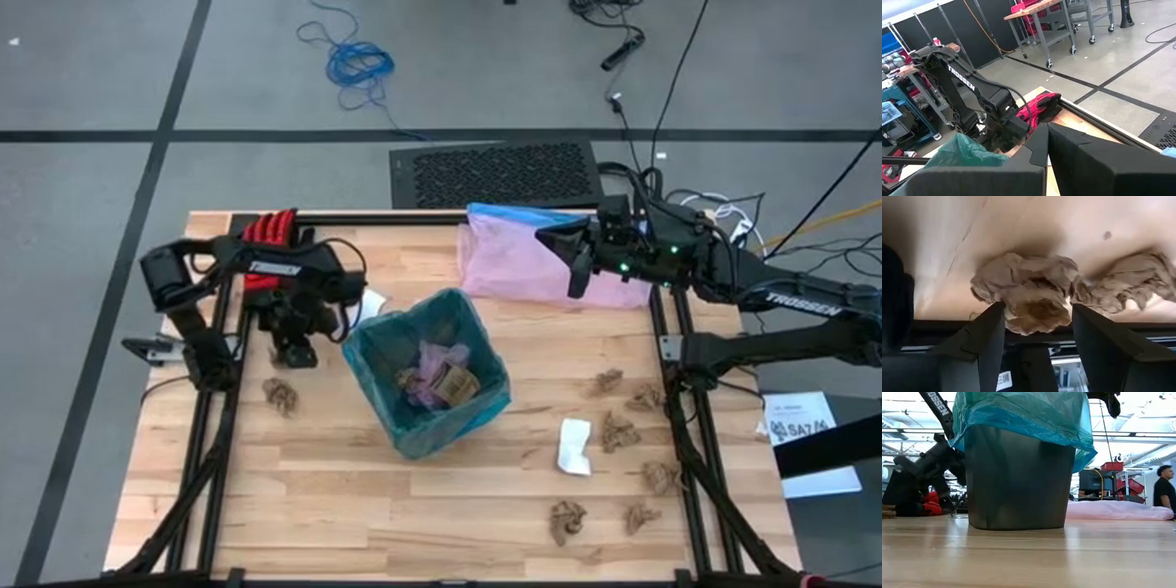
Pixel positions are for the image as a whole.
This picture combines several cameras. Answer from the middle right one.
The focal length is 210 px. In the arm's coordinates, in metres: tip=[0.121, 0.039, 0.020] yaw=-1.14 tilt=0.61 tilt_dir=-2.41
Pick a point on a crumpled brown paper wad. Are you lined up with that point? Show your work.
Crumpled brown paper wad: at (1032, 292)
Where the gripper would land if lowered straight down: (1040, 307)
Offset right in the picture: about -0.003 m
Offset up in the picture: about 0.007 m
Picture right, in the arm's axes = (cos(yaw), sin(yaw)) = (cos(-1.14), sin(-1.14)) = (0.418, -0.909)
Picture up, in the arm's axes = (-sin(yaw), cos(yaw)) = (0.909, 0.418)
Move = offset right * picture right + offset up * picture up = -0.003 * (0.418, -0.909) + 0.007 * (0.909, 0.418) = (0.005, 0.006) m
Target = tip + move = (0.121, 0.039) + (0.005, 0.006) = (0.126, 0.045) m
Length of the move = sqrt(0.005^2 + 0.006^2) = 0.008 m
Lined up (within 0.02 m)? 0.008 < 0.02, so yes
